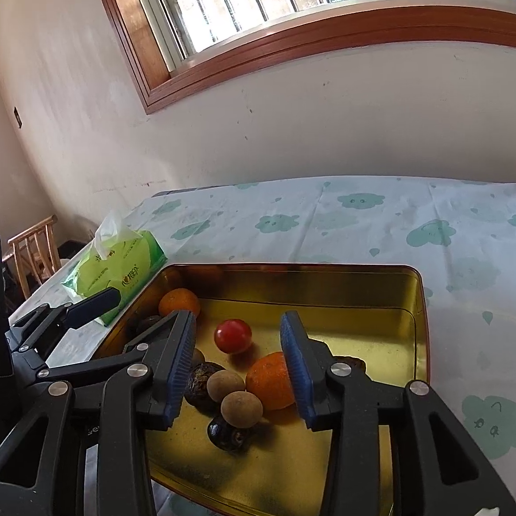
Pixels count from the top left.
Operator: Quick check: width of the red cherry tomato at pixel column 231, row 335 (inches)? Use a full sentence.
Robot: The true width of the red cherry tomato at pixel column 231, row 335 is 1.1 inches.
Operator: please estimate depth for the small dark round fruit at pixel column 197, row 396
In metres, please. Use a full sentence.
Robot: Along the camera's viewing axis, the small dark round fruit at pixel column 197, row 396 is 0.171 metres out.
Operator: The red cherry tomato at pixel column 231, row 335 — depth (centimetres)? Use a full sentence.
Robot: The red cherry tomato at pixel column 231, row 335 has a depth from the camera of 19.8 centimetres.
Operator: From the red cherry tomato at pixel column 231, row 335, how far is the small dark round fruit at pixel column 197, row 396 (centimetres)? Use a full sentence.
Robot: Taking depth into account, the red cherry tomato at pixel column 231, row 335 and the small dark round fruit at pixel column 197, row 396 are 5.3 centimetres apart.
